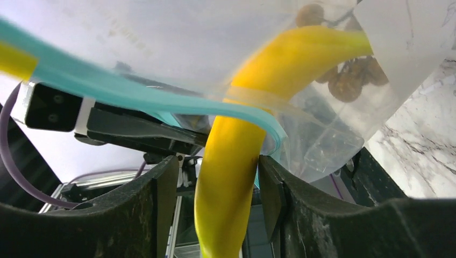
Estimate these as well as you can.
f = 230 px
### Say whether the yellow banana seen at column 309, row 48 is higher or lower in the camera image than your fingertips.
The yellow banana seen at column 309, row 48 is higher in the camera image.

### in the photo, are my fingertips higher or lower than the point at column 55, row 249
In the photo, the fingertips appear higher than the point at column 55, row 249.

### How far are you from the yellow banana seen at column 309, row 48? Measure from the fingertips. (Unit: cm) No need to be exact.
I estimate 8 centimeters.

